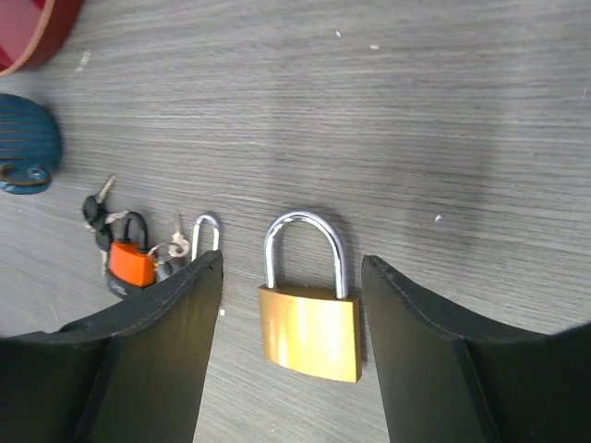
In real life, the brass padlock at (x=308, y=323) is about 0.10 m long.
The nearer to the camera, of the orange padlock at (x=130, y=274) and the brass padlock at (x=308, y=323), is the brass padlock.
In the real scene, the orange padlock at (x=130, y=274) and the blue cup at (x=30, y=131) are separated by 0.16 m, point to point.
